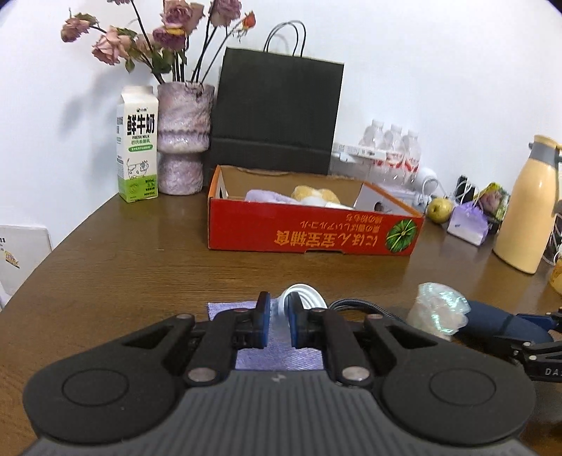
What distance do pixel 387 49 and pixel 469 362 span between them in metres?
0.778

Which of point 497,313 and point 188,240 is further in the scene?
point 188,240

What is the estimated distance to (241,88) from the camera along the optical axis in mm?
462

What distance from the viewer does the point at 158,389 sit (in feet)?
0.161

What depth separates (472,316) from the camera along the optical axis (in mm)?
220

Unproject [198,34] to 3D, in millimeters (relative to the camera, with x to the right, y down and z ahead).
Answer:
(-196, -481, 471)

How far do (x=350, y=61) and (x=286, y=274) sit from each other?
1.904 feet

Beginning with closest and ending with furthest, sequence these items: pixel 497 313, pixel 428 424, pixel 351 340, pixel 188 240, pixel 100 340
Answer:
pixel 428 424 < pixel 351 340 < pixel 100 340 < pixel 497 313 < pixel 188 240

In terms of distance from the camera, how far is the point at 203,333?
8.6cm

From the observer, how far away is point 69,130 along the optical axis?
1.623ft

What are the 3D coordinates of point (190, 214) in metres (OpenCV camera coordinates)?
(-0.157, -0.035, 0.441)

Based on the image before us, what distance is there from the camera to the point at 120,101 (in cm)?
38.6

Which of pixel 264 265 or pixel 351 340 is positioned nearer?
pixel 351 340

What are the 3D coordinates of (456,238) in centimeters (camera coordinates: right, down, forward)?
(42.4, 1.1, 52.6)

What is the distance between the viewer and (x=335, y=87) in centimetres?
47.4

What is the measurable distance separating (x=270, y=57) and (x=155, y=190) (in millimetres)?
360

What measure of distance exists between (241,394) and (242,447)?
1.6cm

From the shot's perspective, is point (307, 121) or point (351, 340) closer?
point (351, 340)

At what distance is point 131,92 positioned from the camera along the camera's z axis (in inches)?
15.40

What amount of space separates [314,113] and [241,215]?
0.313 meters

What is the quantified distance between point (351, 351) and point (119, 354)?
0.068 metres

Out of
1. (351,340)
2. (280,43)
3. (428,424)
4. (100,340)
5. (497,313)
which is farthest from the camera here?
(280,43)

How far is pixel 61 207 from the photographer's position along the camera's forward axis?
1.883 ft
